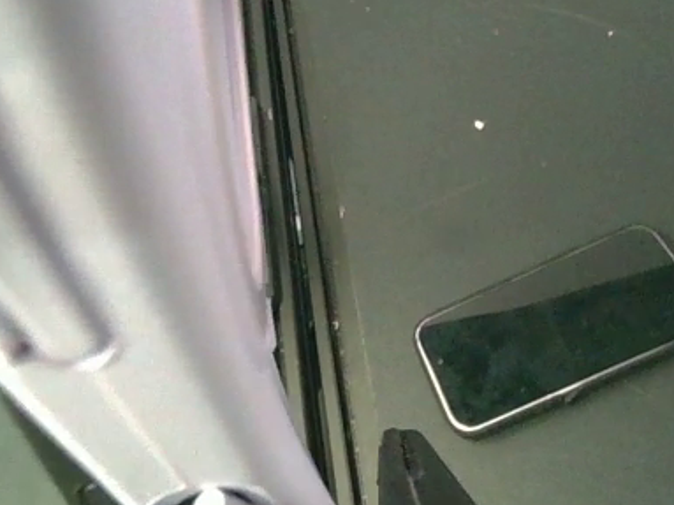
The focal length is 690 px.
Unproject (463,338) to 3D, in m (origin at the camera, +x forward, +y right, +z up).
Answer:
(0.396, 0.072, -0.049)

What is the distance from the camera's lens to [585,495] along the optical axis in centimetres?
34.4

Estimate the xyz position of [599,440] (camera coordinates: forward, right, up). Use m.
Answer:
(0.355, 0.132, -0.095)

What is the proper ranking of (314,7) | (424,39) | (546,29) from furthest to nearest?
(314,7), (424,39), (546,29)

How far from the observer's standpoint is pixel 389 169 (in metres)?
0.489

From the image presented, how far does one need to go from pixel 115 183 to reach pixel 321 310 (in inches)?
16.57

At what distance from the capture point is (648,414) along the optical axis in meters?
0.353

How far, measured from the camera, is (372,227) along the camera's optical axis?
1.540 ft

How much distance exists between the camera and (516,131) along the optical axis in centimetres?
46.9

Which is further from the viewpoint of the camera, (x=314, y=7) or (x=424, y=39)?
(x=314, y=7)

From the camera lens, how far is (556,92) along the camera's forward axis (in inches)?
18.63

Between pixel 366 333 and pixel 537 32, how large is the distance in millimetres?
260

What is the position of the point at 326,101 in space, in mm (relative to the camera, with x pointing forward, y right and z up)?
(547, -9, 121)

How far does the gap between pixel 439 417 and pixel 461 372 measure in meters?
0.029

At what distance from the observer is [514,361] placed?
0.380 metres

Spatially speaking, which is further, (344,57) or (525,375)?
(344,57)

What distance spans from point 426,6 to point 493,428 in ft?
1.160

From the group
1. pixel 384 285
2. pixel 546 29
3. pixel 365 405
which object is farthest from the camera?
pixel 546 29

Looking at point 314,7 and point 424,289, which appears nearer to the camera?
point 424,289

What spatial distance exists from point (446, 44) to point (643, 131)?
168 mm

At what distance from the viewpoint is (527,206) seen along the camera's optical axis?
0.437 m

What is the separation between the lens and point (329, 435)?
40.6 cm

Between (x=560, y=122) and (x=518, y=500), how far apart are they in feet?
0.801
